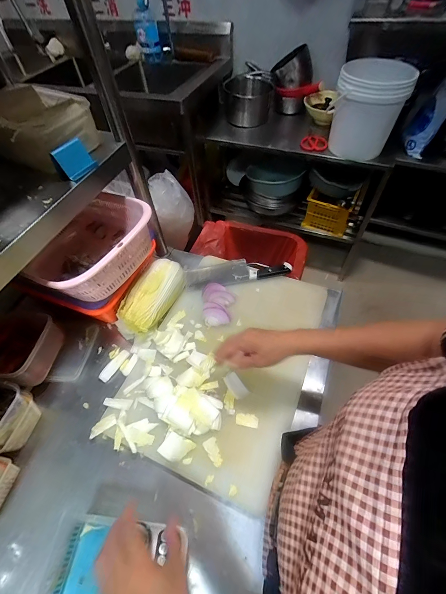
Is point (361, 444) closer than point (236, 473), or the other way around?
point (361, 444)

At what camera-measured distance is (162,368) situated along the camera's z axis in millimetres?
620

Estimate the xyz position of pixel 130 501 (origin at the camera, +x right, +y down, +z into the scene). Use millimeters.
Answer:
(-163, 362, 504)

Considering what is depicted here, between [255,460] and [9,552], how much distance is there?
1.421ft

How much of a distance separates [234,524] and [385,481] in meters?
0.380

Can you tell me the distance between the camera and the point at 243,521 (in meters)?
0.482

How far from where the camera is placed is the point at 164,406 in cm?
56.6

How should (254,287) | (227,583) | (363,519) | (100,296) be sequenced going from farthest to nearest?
1. (254,287)
2. (100,296)
3. (227,583)
4. (363,519)

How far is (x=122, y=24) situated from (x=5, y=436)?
9.068ft

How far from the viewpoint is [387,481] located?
0.209 metres

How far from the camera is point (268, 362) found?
1.591ft

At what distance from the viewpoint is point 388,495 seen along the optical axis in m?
0.206

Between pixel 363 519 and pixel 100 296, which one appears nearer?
pixel 363 519

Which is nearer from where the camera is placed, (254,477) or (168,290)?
(254,477)

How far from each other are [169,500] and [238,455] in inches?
5.58

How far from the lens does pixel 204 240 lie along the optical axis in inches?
49.88

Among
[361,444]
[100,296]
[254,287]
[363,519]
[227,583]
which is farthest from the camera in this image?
[254,287]

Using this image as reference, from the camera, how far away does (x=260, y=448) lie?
529mm

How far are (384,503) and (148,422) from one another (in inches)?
17.42

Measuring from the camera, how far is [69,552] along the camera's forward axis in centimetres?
42.5

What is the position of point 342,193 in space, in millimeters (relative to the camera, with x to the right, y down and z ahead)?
(766, -666, 1824)

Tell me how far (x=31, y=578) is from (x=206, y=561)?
0.276 metres

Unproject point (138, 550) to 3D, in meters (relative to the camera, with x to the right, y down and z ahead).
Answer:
(-0.097, 0.290, 0.326)
